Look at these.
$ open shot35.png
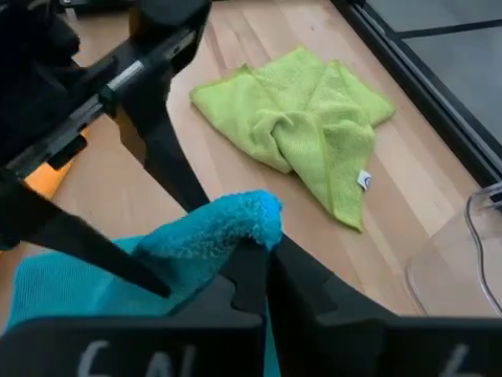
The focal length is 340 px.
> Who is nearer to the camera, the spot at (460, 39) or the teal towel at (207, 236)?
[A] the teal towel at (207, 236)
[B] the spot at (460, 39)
[A]
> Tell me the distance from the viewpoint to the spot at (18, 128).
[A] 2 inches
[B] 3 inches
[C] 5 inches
[C]
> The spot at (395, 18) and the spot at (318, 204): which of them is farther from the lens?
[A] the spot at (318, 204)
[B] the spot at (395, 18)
[B]
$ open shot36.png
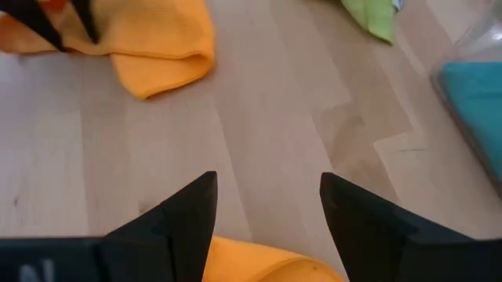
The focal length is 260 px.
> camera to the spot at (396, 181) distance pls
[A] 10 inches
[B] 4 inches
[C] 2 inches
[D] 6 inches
[A]
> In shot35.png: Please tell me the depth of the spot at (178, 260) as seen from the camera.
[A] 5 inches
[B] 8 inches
[A]
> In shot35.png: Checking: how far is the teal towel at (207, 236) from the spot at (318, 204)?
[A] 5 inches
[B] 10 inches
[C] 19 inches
[B]
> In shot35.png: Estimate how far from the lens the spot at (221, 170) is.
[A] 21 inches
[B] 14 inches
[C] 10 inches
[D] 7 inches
[B]
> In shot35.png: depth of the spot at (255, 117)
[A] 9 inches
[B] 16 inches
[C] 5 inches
[B]
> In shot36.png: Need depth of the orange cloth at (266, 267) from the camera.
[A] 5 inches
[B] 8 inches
[B]
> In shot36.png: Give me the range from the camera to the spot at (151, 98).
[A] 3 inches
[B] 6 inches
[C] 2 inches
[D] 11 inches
[D]
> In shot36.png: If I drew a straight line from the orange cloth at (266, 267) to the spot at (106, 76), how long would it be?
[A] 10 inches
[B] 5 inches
[A]
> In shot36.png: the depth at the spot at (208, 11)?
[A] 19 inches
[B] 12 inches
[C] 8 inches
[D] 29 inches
[B]
